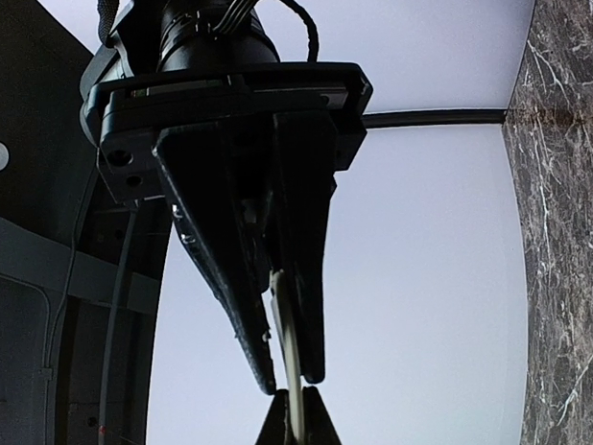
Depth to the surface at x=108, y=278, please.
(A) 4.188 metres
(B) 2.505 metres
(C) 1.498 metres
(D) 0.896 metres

B

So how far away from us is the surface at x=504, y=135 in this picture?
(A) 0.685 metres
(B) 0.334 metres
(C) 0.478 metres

A

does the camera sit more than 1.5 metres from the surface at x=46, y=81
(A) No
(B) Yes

B

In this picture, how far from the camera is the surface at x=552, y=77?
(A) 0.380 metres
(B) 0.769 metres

A

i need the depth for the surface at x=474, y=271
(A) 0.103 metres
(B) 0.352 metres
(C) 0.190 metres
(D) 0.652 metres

D

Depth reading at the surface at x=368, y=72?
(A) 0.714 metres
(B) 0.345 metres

A

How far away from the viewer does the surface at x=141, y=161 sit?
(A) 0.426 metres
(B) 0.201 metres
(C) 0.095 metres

C

